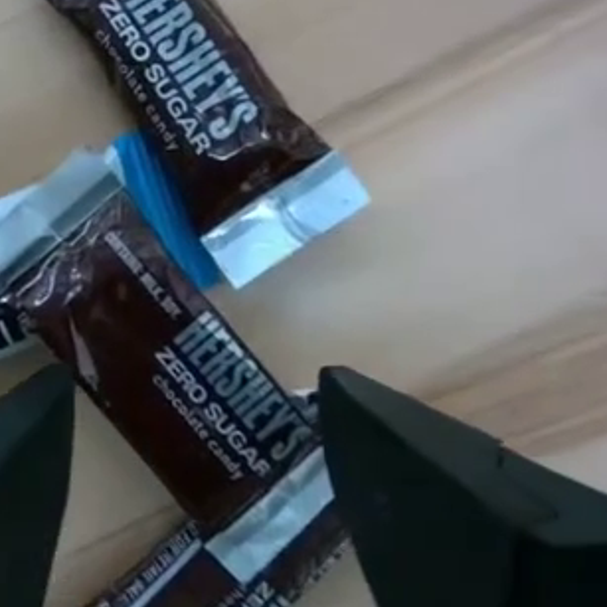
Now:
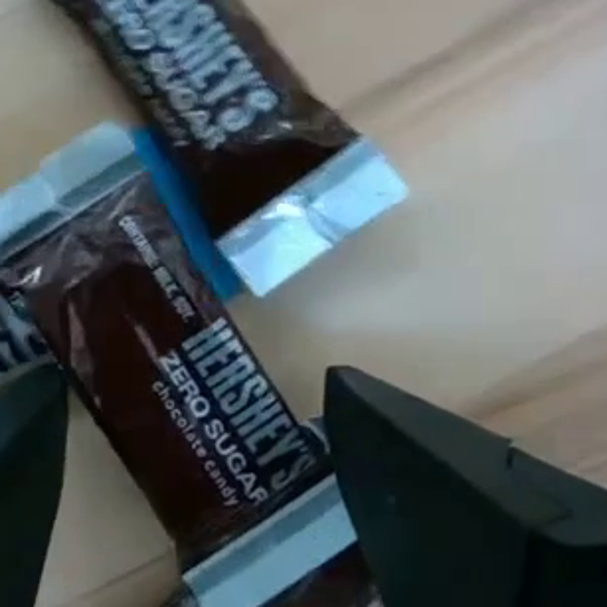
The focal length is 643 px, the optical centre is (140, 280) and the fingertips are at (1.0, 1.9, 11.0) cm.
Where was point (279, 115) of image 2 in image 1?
[259, 127]
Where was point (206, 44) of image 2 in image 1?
[198, 59]
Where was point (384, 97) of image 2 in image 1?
[352, 115]
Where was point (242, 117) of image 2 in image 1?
[226, 126]
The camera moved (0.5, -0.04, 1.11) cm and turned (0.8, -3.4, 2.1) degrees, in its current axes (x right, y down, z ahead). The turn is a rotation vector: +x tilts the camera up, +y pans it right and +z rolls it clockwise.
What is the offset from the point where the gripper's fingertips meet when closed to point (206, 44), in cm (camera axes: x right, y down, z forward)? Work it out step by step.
In image 1: (198, 59)
Lens distortion: small
With the camera's turn undone = (198, 59) rotated by (-0.8, 3.4, -2.1) degrees = (228, 65)
Disparity in x = 228 - 206 = 22 px
Pixels from centre = 228 - 140 = 88 px
Depth = (focal length × move right - pixels from centre × move ahead) / disparity = (643 × 0.5 - 88 × 1.11) / 22 = (321.5 - 97.68) / 22 = 223.82 / 22 = 10.2 cm
Right of the camera = (x - centre x) × depth / focal length = (206 - 140) × 10.2 / 643 = 1.0 cm
Down from the camera = (y - centre y) × depth / focal length = (44 - 280) × 10.2 / 643 = -3.7 cm
Offset = (right, down, depth) - fingertips = (1.0, -3.7, 10.2) - (1.0, 1.9, 11.0) = (0.0, -5.6, -0.8) cm
If I closed now, would that point be between the fingertips? no
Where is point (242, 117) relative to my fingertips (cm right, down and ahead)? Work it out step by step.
In image 1: (226, 126)
Lens distortion: small
With the camera's turn undone = (226, 126) rotated by (-0.8, 3.4, -2.1) degrees = (259, 130)
Disparity in x = 259 - 242 = 17 px
Pixels from centre = 259 - 140 = 119 px
Depth = (focal length × move right - pixels from centre × move ahead) / disparity = (643 × 0.5 - 119 × 1.11) / 17 = (321.5 - 132.09) / 17 = 189.41 / 17 = 11.1 cm
Right of the camera = (x - centre x) × depth / focal length = (242 - 140) × 11.1 / 643 = 1.8 cm
Down from the camera = (y - centre y) × depth / focal length = (117 - 280) × 11.1 / 643 = -2.8 cm
Offset = (right, down, depth) - fingertips = (1.8, -2.8, 11.1) - (1.0, 1.9, 11.0) = (0.8, -4.7, 0.1) cm
If I closed now, would that point be between the fingertips? no
